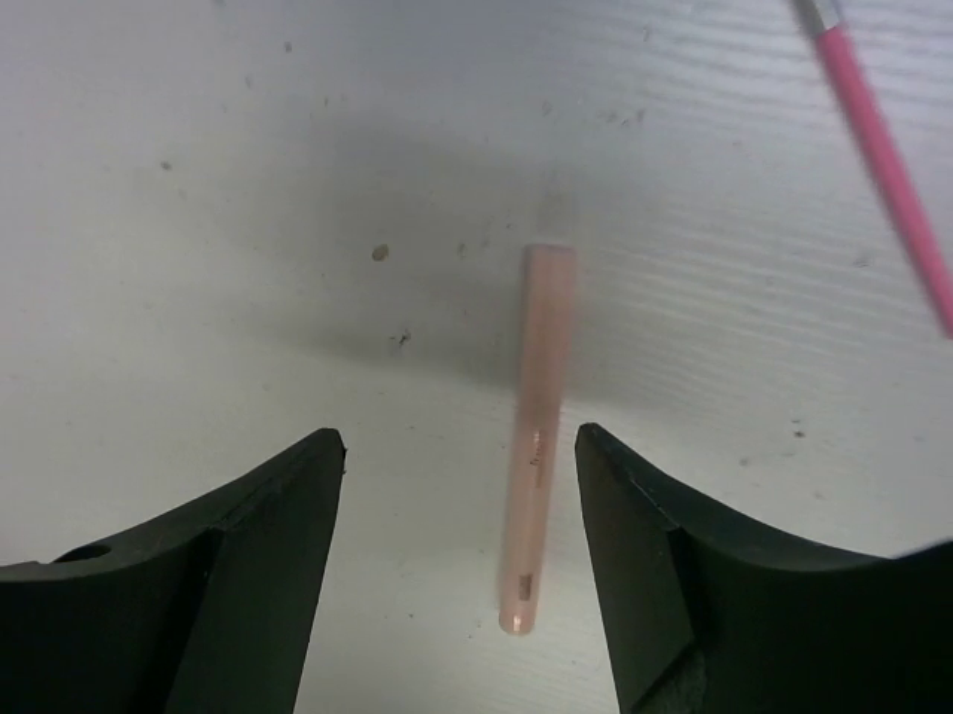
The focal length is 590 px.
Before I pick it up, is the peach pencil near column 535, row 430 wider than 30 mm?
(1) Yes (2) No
2
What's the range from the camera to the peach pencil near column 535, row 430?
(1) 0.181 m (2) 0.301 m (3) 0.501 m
1
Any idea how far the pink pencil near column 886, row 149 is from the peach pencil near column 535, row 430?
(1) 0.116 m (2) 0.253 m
1
